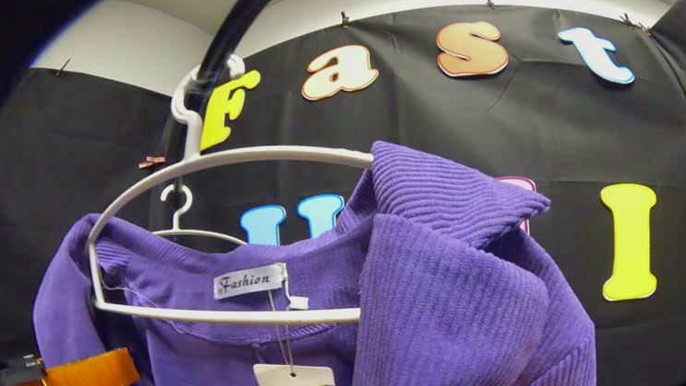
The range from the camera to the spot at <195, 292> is 16.7 centimetres.
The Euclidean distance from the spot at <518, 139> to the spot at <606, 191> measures 23.6 centimetres.
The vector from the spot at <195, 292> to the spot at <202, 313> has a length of 2.9 centimetres.
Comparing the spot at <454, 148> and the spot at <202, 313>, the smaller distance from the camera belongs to the spot at <202, 313>.
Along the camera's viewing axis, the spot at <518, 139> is 55.8 centimetres out.
